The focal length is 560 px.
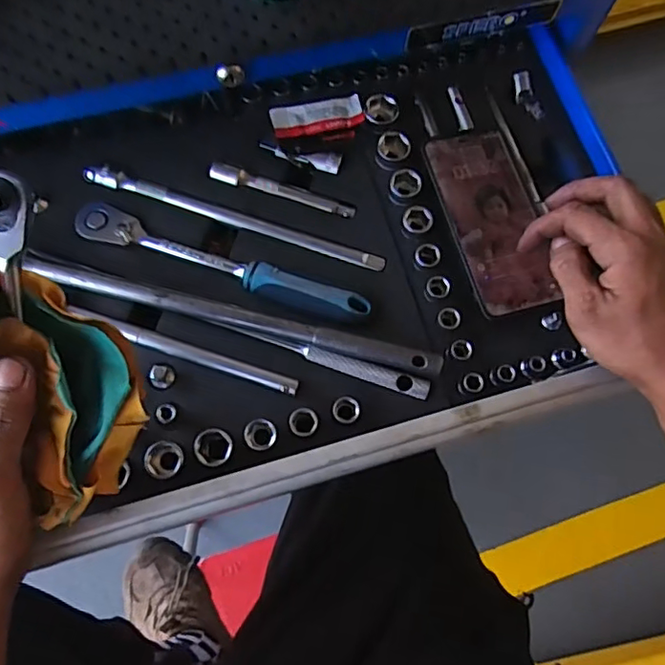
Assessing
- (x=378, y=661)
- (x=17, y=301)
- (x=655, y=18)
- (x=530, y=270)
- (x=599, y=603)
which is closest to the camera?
(x=17, y=301)

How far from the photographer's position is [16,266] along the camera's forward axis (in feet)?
0.96

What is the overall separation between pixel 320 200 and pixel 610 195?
0.22 meters

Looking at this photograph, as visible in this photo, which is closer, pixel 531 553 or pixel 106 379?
pixel 106 379

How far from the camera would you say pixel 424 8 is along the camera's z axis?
43.6cm

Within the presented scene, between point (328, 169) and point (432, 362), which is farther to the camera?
point (328, 169)

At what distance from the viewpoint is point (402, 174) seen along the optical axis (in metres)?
0.47

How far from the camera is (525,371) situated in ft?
1.41

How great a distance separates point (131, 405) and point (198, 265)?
6.74 inches

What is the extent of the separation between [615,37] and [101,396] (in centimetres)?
274.0

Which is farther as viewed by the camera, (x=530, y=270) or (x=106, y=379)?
(x=530, y=270)

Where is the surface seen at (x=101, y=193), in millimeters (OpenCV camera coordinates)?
(-189, -114, 457)

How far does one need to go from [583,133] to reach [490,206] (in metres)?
0.12

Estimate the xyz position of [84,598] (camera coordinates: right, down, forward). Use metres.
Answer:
(-0.505, 0.542, 1.138)

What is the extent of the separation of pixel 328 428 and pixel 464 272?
0.16 m

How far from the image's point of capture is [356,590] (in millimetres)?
435

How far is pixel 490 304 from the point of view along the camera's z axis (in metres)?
0.43

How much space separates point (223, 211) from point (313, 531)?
0.915 ft

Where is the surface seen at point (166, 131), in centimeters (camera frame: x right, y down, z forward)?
(-14.7, -17.9, 49.7)

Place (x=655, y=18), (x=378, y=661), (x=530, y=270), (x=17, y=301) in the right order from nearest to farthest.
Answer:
(x=17, y=301), (x=378, y=661), (x=530, y=270), (x=655, y=18)

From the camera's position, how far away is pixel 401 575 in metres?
0.44

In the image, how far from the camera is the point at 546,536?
3.862ft

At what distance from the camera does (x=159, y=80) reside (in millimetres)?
417
